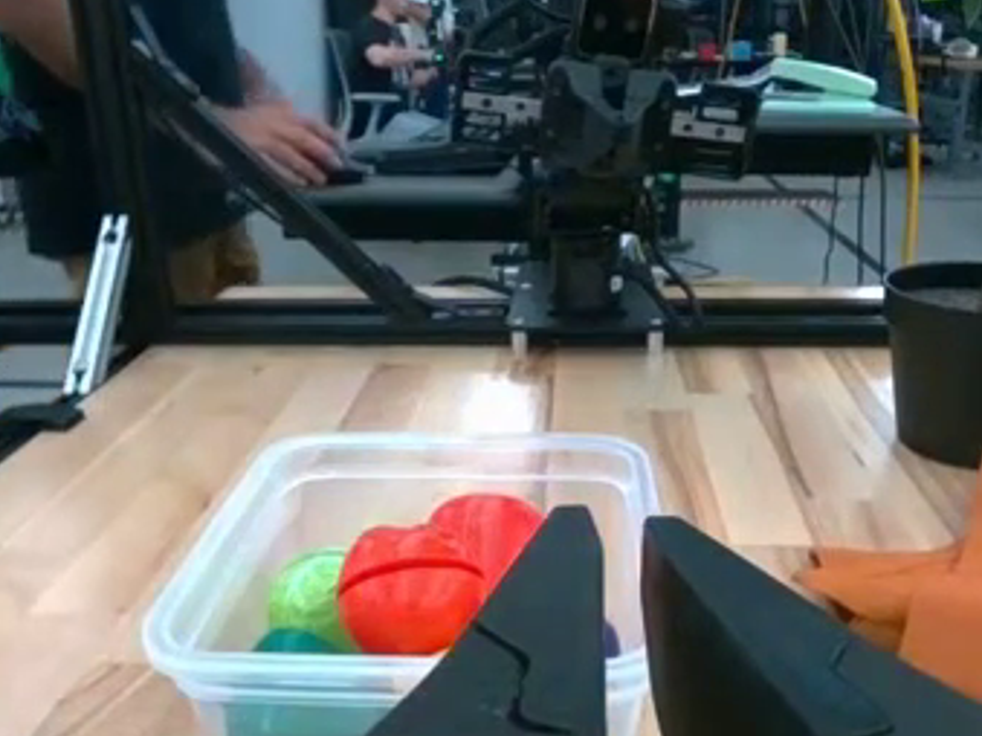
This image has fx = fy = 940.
Along the approach direction, how far must the gripper still advance to reach the box at <250, 546>? I need it in millimetres. 227
does the gripper need to shift left to line up with the box at <250, 546> yep
